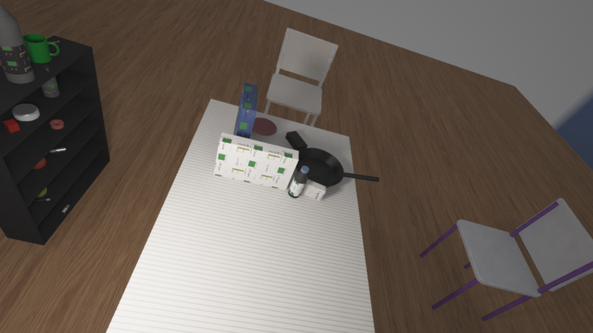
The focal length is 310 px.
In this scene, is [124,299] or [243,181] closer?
[124,299]

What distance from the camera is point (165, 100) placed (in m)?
2.667

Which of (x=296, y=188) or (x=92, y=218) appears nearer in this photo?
(x=296, y=188)

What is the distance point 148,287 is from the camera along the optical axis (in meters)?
0.895

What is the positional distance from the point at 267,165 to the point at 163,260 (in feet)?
1.607

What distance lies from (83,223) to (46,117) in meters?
0.665

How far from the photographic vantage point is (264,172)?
1.239m

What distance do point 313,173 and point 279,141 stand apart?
0.804 ft

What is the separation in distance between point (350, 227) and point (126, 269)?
1.212 meters

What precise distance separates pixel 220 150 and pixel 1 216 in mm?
1158

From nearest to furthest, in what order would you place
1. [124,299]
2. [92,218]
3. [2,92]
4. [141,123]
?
[124,299], [2,92], [92,218], [141,123]

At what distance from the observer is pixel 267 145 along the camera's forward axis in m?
1.191

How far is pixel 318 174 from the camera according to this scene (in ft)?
4.722

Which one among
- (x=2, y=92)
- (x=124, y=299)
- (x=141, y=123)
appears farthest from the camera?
(x=141, y=123)

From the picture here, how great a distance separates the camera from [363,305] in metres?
1.055

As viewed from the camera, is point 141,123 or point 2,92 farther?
point 141,123

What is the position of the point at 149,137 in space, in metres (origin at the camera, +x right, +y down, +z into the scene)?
(-1.099, -0.216, 2.320)

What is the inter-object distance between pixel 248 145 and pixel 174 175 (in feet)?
3.950

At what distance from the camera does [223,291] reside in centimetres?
94.9

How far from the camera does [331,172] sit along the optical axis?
1.473 metres

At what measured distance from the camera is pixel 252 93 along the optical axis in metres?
1.257

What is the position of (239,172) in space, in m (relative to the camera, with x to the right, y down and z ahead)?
(-0.229, 0.023, 1.239)

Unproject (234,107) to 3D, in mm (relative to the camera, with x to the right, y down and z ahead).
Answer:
(-321, -308, 1607)
